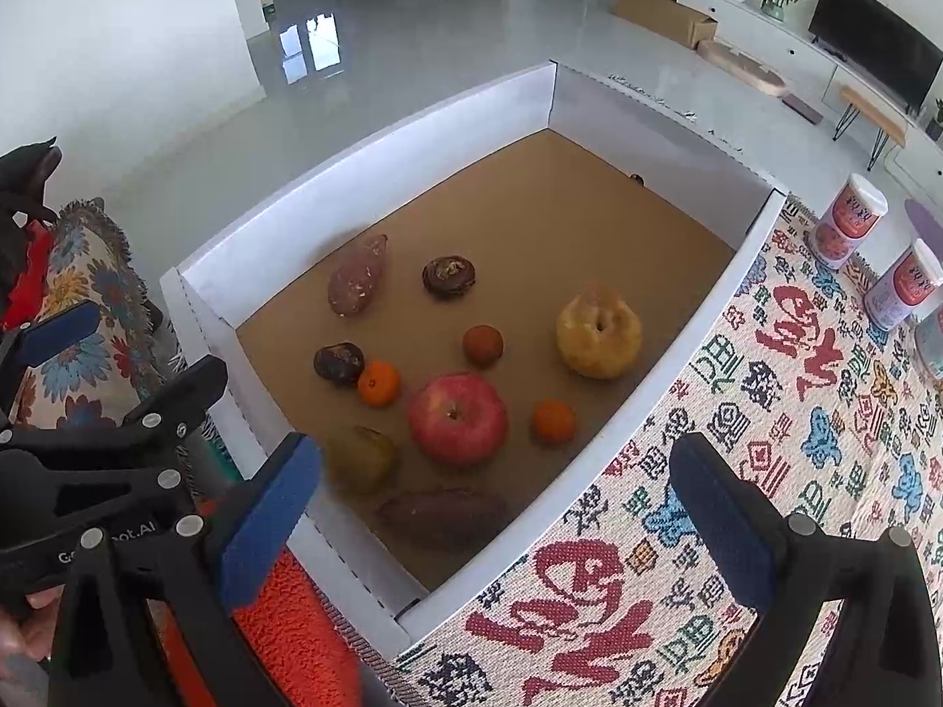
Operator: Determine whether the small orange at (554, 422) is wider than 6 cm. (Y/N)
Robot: N
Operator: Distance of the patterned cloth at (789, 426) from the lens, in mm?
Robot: 299 mm
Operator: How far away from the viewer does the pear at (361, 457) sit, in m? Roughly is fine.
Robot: 0.25 m
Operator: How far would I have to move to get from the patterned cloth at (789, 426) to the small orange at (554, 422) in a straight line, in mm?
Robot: 231 mm
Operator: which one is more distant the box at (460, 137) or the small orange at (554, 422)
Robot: The box
